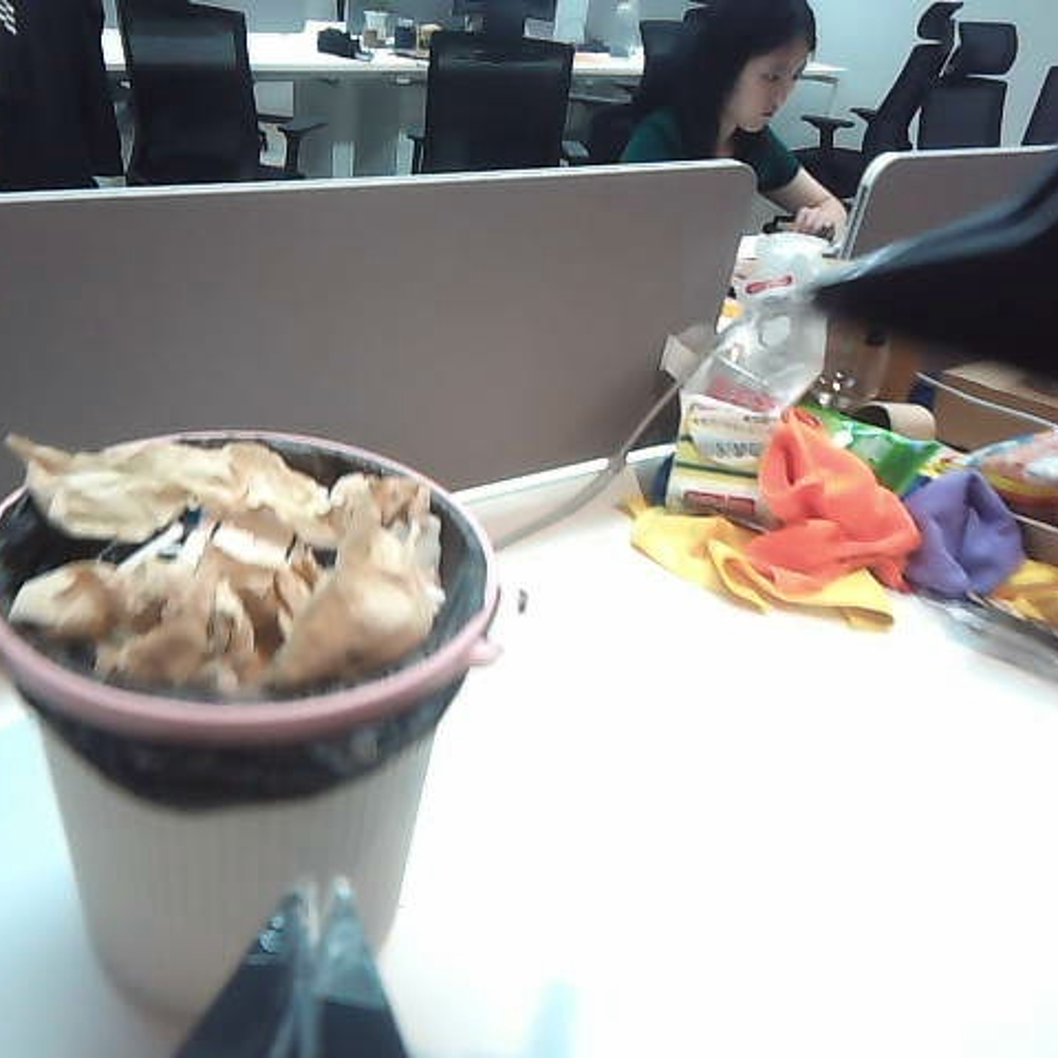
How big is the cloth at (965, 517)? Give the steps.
Real size: about 12.5 cm
Edge pixels: (965, 472), (965, 596)
Size in the image = 596 - 472 = 124 px
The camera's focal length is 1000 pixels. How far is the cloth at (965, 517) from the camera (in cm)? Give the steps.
Depth = focal length * real size / size in the image = 1000 * 12.5 / 124 = 100.8 cm
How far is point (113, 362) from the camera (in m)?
0.766
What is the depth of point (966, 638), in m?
0.939
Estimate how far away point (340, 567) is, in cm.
43.1
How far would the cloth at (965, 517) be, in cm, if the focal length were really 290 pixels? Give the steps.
Depth = focal length * real size / size in the image = 290 * 12.5 / 124 = 29.2 cm
